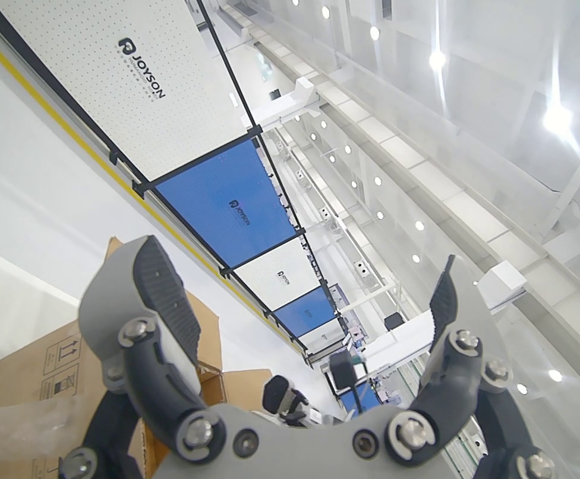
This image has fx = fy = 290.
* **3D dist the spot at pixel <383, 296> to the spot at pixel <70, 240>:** 7.7 m.
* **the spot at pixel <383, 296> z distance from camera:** 8.0 m.
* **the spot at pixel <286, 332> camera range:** 5.1 m.
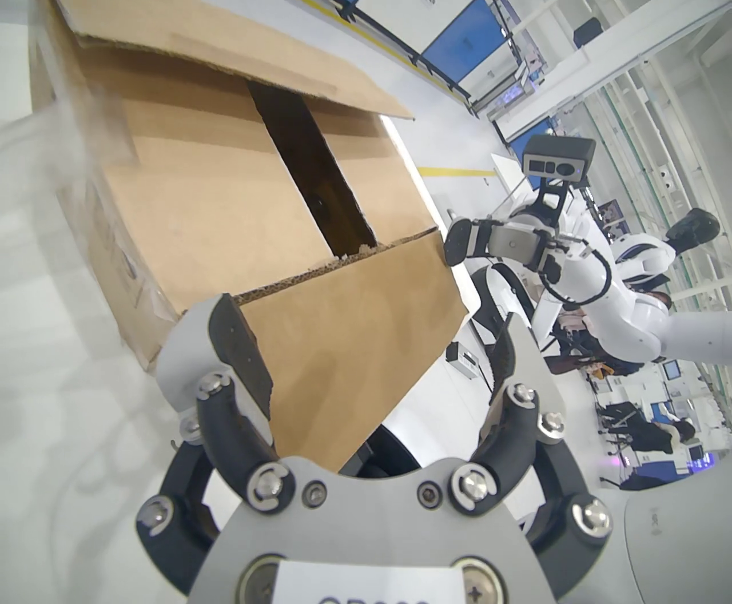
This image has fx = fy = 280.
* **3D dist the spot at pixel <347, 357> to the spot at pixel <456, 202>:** 2.9 m.
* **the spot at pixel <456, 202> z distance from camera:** 2.7 m.
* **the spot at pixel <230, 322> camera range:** 0.1 m.
